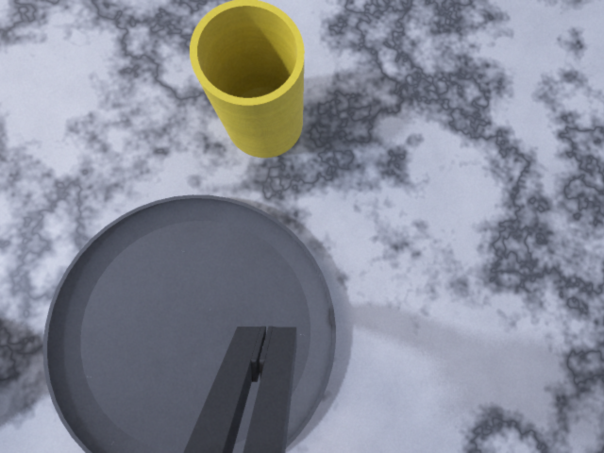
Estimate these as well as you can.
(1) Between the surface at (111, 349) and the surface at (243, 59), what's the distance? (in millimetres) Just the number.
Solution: 164
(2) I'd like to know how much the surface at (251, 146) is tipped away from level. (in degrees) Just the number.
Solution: 90
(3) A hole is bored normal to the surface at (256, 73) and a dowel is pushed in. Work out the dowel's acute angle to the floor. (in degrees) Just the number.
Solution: 0
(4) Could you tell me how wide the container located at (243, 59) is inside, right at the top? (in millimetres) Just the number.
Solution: 40
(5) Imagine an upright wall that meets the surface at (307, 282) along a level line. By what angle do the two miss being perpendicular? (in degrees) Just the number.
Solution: 23
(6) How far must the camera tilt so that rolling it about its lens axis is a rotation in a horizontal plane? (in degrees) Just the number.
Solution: 7
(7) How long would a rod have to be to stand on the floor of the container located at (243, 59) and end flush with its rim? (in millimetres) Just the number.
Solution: 63
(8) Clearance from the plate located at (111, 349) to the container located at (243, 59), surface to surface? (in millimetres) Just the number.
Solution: 29
